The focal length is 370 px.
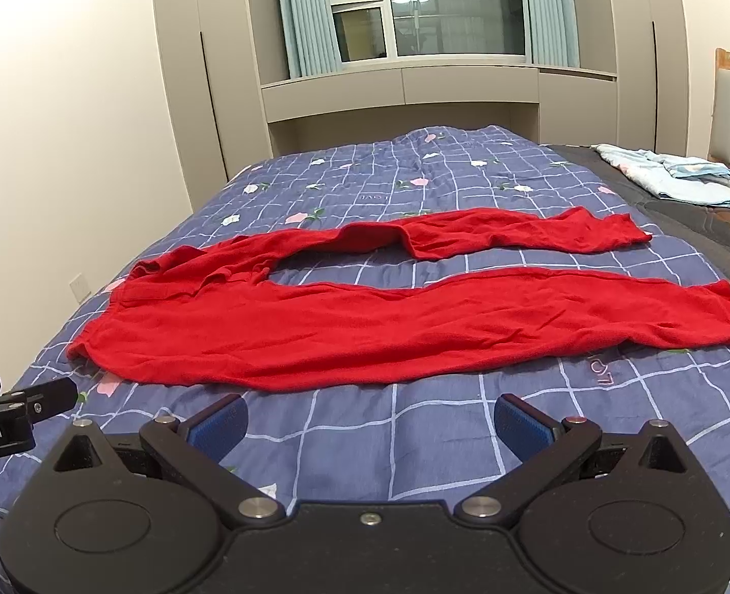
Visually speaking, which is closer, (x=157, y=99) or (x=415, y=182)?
(x=415, y=182)

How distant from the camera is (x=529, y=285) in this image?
37.0 cm

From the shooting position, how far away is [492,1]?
74.39 inches

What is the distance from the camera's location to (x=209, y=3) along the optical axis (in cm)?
137.4

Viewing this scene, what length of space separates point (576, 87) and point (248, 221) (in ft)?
5.71

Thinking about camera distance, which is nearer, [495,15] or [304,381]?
[304,381]

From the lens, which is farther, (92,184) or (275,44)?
(275,44)

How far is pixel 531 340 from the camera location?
30.0 centimetres

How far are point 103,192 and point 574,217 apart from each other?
5.381 feet

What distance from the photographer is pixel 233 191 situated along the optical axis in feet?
3.18

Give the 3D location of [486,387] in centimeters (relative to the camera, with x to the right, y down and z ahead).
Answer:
(9.0, 6.6, 26.6)

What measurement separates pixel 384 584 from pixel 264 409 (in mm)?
276

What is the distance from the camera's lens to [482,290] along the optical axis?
376mm

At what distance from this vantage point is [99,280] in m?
1.26

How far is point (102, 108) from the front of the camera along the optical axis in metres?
1.20

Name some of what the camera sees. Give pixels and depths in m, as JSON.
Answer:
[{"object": "blue checked quilt", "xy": [416, 443], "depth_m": 0.230}, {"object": "red pants", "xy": [367, 321], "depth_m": 0.377}, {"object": "pale blue cloth", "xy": [672, 173], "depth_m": 0.825}]

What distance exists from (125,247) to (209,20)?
3.950 feet

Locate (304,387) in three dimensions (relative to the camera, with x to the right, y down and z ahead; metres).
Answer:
(-0.050, 0.075, 0.310)
